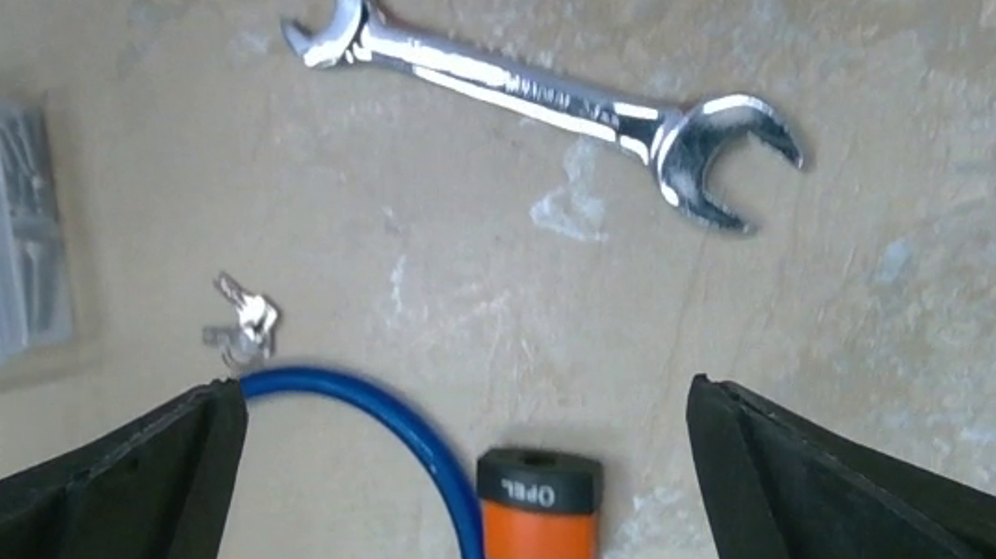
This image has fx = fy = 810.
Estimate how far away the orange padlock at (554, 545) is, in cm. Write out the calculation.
Physical size ≈ 4.2 cm
Edges: (485, 545), (597, 545)
Apparent size = 597 − 485 = 112 px
Distance from the camera = focal length × physical size ÷ apparent size = 810 × 4.2 ÷ 112 = 30.4 cm
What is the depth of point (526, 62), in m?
0.319
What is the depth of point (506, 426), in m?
0.324
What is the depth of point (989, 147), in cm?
25.7
